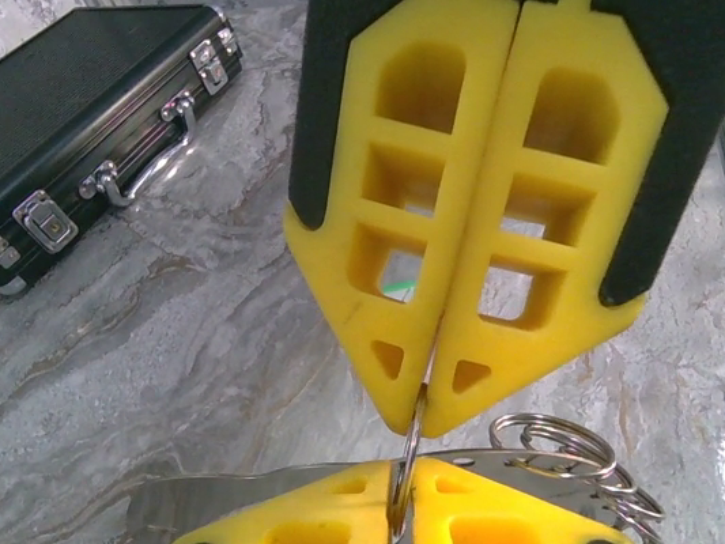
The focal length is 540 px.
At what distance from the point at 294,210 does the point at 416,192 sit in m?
0.021

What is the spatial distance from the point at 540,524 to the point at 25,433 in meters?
0.332

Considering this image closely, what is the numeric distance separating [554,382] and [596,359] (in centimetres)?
2.5

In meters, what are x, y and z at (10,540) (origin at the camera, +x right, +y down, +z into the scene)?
(-0.176, 0.134, 0.269)

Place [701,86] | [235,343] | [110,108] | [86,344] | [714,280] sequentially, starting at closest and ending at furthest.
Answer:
1. [701,86]
2. [714,280]
3. [235,343]
4. [86,344]
5. [110,108]

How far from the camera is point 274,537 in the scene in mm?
69

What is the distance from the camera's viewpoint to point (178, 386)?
307 mm

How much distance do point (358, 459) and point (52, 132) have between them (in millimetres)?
321

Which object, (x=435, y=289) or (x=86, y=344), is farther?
(x=86, y=344)

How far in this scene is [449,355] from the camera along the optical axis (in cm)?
7.7

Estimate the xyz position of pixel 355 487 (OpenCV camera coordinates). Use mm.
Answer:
(-1, 33, 80)

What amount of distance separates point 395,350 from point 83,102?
0.417 metres

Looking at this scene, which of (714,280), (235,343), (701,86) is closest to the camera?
(701,86)

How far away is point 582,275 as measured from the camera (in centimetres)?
7.0

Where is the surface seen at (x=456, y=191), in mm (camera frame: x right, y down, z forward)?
(12, -11, 70)

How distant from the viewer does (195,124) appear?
47.7 centimetres

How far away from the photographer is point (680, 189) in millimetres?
64

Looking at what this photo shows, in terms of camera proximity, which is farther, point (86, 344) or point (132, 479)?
point (86, 344)

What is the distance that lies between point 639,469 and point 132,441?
25.3 centimetres

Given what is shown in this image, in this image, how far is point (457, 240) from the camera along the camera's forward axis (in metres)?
0.072

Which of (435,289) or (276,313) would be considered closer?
(435,289)

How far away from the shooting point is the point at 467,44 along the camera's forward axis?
0.216 feet

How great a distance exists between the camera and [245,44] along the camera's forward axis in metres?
0.580
